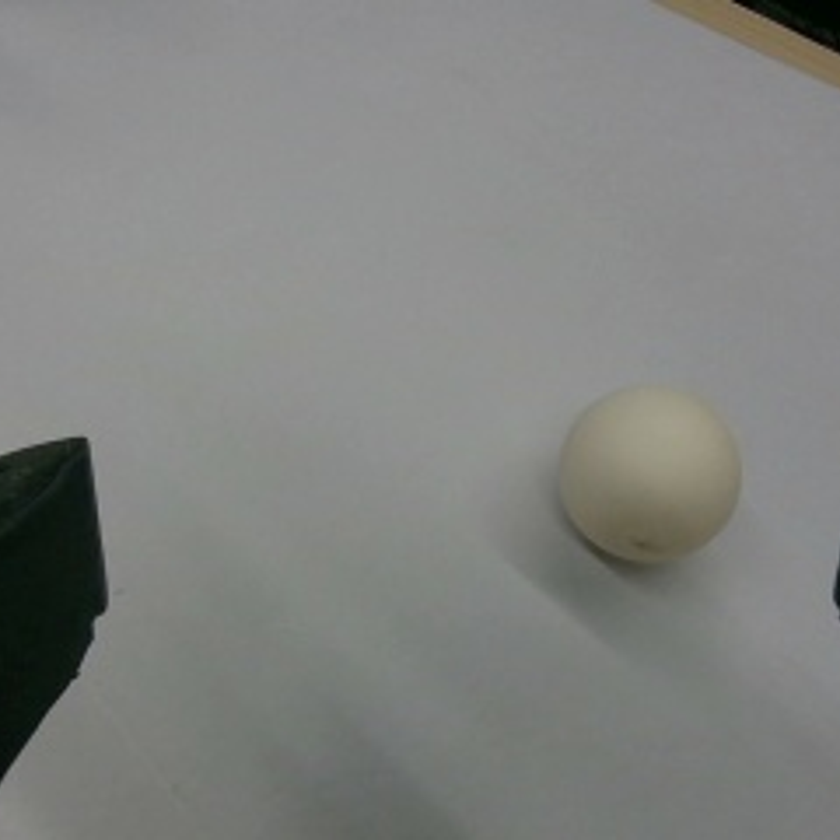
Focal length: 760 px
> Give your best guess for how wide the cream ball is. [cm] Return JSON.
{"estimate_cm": 3.9}
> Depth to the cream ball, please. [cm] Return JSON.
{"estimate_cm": 16.0}
